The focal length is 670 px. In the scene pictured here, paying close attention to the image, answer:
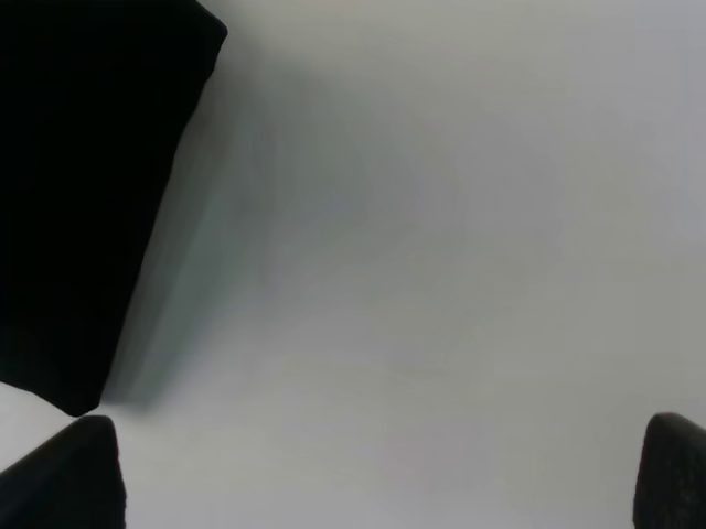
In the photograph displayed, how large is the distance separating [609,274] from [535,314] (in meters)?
0.04

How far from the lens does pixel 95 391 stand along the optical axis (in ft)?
0.89

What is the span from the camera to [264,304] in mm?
281

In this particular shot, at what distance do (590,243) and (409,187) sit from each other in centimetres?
8.2

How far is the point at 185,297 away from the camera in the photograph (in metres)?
0.28

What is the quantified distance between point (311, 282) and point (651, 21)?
0.19 m

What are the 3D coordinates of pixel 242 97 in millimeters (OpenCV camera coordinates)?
(-48, -71, 283)

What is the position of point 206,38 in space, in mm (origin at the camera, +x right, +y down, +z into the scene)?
(-60, -92, 272)

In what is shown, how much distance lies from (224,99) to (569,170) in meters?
0.15

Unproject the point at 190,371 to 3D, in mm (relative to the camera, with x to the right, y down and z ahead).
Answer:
(-68, 43, 277)

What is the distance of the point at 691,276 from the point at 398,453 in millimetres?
148

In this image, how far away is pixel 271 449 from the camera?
0.913 feet

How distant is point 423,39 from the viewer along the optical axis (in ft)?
0.95

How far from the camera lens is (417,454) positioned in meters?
0.28

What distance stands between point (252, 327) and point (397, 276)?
6.5cm

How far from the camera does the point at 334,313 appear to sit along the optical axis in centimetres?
28.3

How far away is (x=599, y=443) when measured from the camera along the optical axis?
288 millimetres

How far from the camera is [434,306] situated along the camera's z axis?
285 mm
